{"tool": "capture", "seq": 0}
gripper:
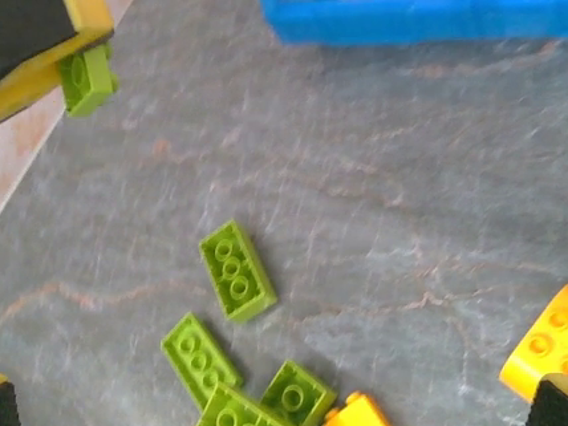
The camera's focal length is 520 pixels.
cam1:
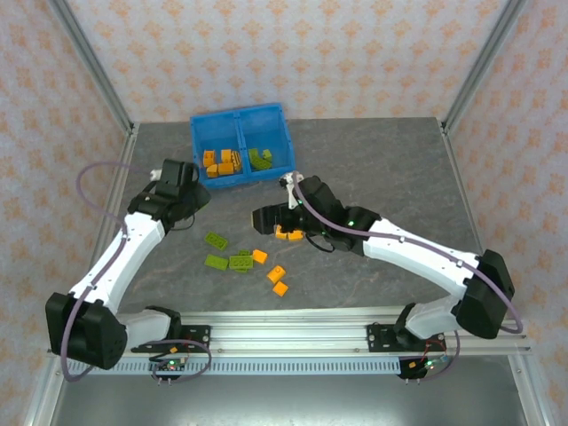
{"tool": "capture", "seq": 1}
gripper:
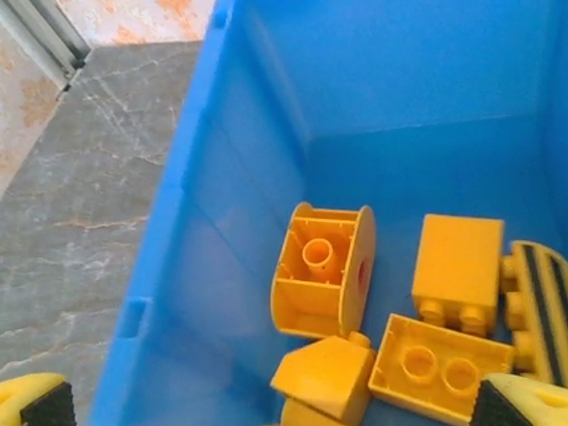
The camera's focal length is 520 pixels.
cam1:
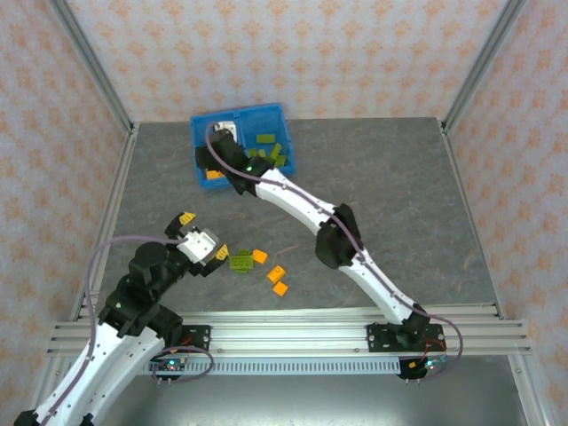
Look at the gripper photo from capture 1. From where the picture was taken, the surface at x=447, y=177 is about 274 millimeters away.
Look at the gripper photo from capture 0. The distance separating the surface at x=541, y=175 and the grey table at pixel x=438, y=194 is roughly 59 millimeters.
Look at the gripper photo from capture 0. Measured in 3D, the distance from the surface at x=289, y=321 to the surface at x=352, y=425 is 80 millimeters.
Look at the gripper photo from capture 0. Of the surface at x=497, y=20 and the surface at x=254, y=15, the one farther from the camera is the surface at x=254, y=15.
